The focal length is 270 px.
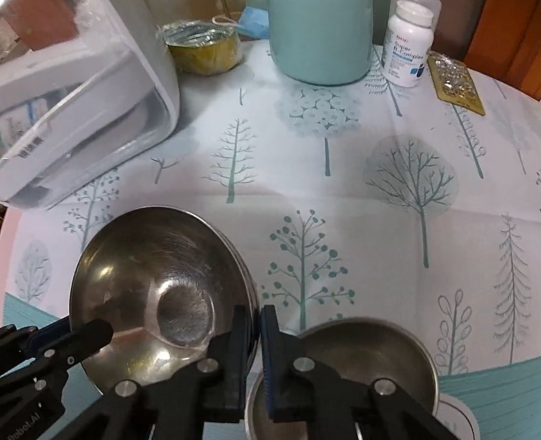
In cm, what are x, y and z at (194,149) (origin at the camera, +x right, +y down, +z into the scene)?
(-7.2, -6.9, 24.3)

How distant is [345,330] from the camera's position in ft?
0.411

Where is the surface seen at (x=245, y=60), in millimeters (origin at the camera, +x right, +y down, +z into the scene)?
(-28, -202, 287)

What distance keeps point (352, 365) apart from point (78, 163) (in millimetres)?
295

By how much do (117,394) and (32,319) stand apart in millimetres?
285

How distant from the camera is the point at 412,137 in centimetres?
22.2

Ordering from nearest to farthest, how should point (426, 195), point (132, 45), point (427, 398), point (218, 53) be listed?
point (427, 398), point (132, 45), point (426, 195), point (218, 53)

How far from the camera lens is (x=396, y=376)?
0.119 m

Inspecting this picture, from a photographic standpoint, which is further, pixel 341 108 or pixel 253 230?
pixel 341 108

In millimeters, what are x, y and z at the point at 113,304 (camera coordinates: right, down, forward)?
(-102, 53, 143)

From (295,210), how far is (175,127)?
0.524 ft

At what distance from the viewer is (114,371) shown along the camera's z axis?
4.70 inches

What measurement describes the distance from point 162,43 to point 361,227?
0.259 meters

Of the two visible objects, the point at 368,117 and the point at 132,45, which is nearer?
the point at 132,45

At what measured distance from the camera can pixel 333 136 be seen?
23.0 cm

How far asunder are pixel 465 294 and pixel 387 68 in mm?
242

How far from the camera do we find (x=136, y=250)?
0.492 feet

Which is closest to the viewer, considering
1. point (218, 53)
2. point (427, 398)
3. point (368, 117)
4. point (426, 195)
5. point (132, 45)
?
point (427, 398)

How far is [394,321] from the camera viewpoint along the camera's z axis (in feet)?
0.556

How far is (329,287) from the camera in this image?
7.26 inches

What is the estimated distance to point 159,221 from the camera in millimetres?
144

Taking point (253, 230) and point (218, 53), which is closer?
point (253, 230)
